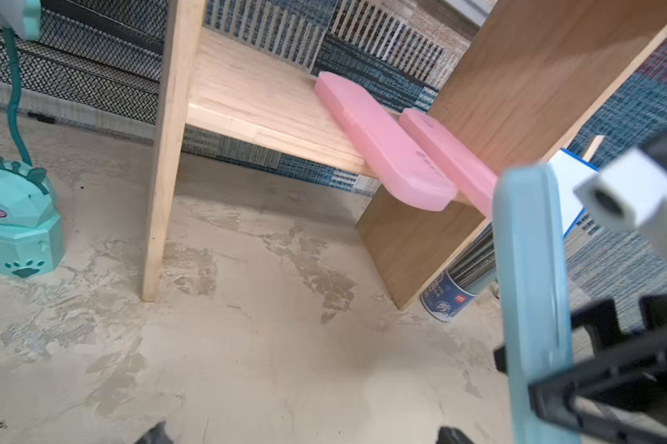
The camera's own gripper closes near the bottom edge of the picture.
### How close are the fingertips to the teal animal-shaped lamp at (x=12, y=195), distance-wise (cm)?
31.5cm

